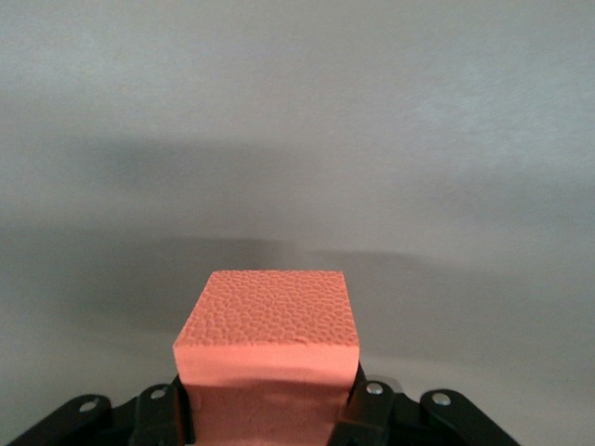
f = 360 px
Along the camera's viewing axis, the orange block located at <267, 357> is 12 cm out.
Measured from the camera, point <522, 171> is 22 cm away.
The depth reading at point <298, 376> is 12 cm.
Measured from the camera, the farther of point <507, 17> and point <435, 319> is point <435, 319>.
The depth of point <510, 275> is 24 cm.
